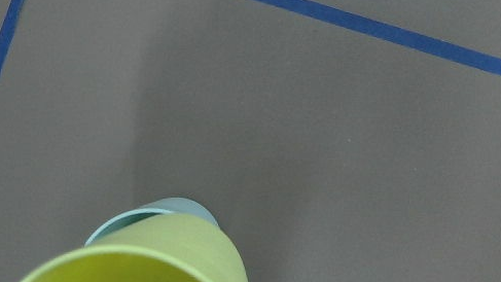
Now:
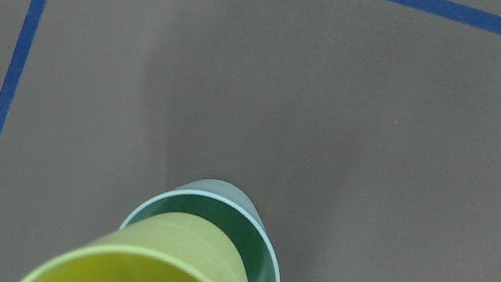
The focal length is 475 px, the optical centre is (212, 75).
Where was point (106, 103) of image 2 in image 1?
[75, 125]
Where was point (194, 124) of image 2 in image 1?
[160, 144]
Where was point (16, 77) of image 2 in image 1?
out of view
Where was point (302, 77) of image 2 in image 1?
[262, 99]
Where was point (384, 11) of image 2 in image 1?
[336, 36]
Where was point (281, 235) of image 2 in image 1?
[243, 249]
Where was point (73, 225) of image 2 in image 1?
[42, 245]
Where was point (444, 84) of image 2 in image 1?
[393, 104]
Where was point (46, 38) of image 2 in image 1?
[16, 62]
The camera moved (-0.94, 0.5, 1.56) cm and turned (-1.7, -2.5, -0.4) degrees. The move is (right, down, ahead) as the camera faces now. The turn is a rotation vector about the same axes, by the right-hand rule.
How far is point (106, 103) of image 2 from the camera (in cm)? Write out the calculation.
Match in image 1: (75, 125)
Lens distortion: small
Corrected for the turn = (75, 125) rotated by (1.7, 2.5, 0.4) degrees = (97, 109)
Disparity in x = 97 - 106 = -9 px, too small to triangulate
Depth by eye ≈ 30.0 cm
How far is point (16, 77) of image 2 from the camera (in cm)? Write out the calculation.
Match in image 1: out of view, so can't triangulate
Depth by eye ≈ 30.7 cm
